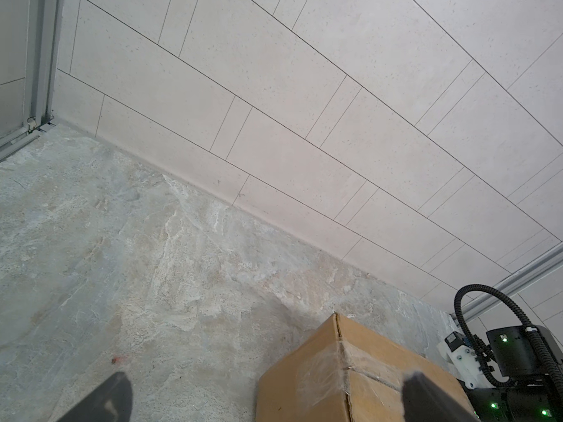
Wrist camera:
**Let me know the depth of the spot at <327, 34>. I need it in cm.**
The spot at <327, 34> sits 48.6 centimetres from the camera.

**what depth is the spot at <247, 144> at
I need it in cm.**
In camera coordinates, the spot at <247, 144> has a depth of 58.9 centimetres.

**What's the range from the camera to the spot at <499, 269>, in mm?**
In camera coordinates, the spot at <499, 269> has a depth of 826 millimetres.

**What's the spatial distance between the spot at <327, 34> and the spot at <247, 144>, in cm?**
As the crow flies, the spot at <327, 34> to the spot at <247, 144> is 23.2 centimetres.

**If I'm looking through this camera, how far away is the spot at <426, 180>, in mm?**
The spot at <426, 180> has a depth from the camera of 657 millimetres.

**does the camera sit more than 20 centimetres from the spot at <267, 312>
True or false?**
True.

